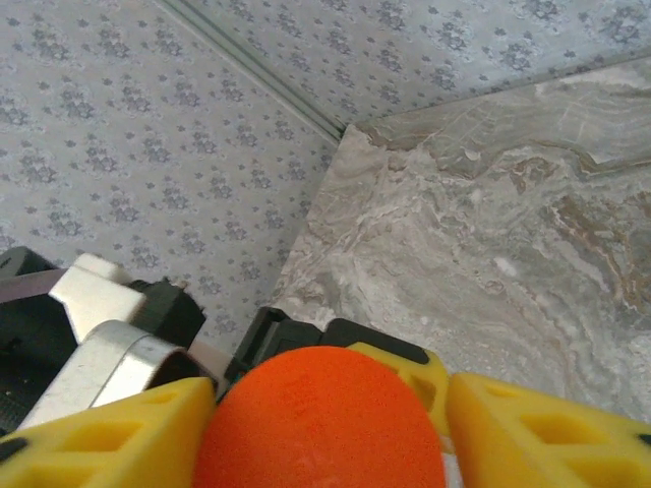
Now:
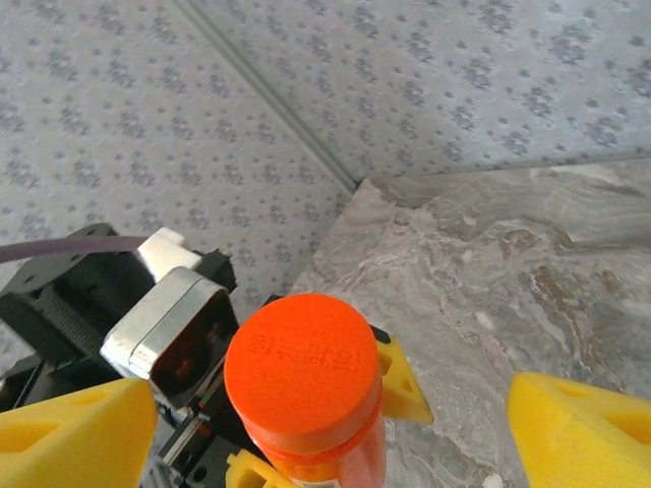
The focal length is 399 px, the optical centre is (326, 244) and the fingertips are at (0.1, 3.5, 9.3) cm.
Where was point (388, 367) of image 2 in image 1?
[432, 398]
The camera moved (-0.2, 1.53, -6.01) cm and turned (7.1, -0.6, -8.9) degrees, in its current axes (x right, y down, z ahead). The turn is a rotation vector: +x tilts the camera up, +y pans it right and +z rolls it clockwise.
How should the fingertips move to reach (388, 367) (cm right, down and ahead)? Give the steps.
Match in image 1: (432, 398)
Lens distortion: small
Without the rotation = (432, 398) rotated by (-7.1, 0.6, 8.9) degrees = (412, 475)
Disparity in y = 475 - 367 = 108 px
Pixels from centre = 475 - 244 = 231 px
Depth = (focal length * move down - pixels from centre * move ahead) / disparity = (399 * 1.53 - 231 * (-6.01)) / 108 = (610.47 - (-1388.31)) / 108 = 1998.78 / 108 = 18.5 cm
Right of the camera = (x - centre x) * depth / focal length = (388 - 326) * 18.5 / 399 = 2.9 cm
Down from the camera = (y - centre y) * depth / focal length = (367 - 244) * 18.5 / 399 = 5.7 cm
Offset = (right, down, depth) - fingertips = (2.9, 5.7, 18.5) - (0.1, 3.5, 9.3) = (2.8, 2.2, 9.2) cm
If I closed now, would that point be between the fingertips? no
